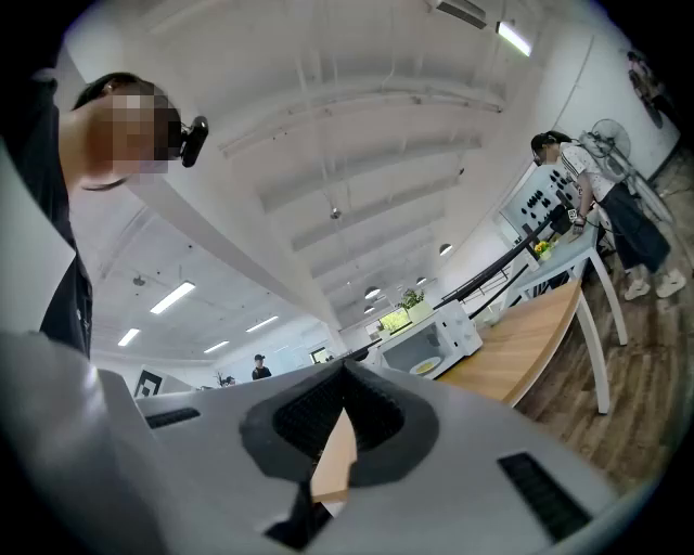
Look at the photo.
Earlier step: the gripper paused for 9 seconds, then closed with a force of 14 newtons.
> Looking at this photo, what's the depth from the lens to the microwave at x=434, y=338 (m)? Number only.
0.76
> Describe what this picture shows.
A fisheye view of a bright, white-walled room with a few people, a white microwave on a wooden-topped table, potted plants and a wood-look floor.
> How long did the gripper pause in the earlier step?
The gripper paused for 9 seconds.
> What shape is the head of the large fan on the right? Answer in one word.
Round
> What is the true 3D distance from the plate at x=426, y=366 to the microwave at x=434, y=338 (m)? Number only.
0.18
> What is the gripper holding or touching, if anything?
Nothing that can be seen
